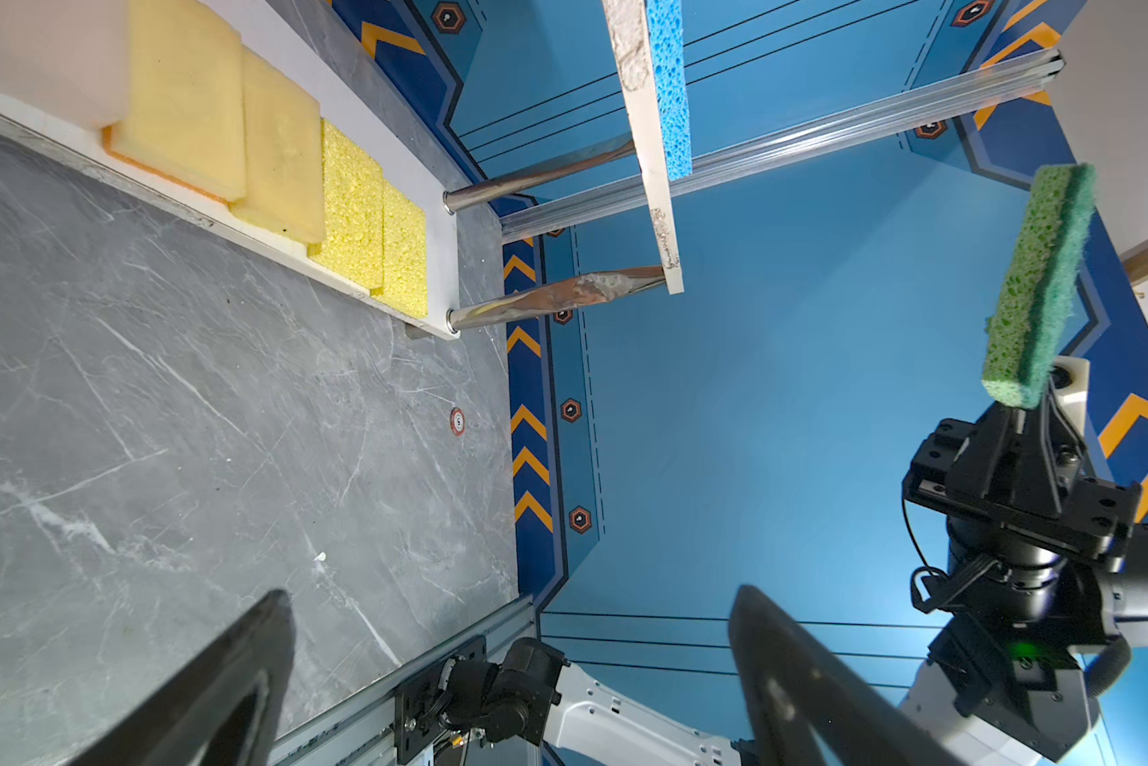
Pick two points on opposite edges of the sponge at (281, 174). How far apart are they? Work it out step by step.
Real size ~ 11.8 cm
Edge pixels: (276, 233), (290, 80)
Apparent size = sqrt((290 - 276)**2 + (233 - 80)**2) = 154 px
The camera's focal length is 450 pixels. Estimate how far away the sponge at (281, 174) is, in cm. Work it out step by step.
Depth = focal length * real size / apparent size = 450 * 11.8 / 154 = 34.5 cm
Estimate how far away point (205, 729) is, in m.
0.067
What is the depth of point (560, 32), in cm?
63.4
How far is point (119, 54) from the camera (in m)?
0.237
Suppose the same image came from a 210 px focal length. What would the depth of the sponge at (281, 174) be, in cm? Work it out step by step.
Depth = focal length * real size / apparent size = 210 * 11.8 / 154 = 16.1 cm
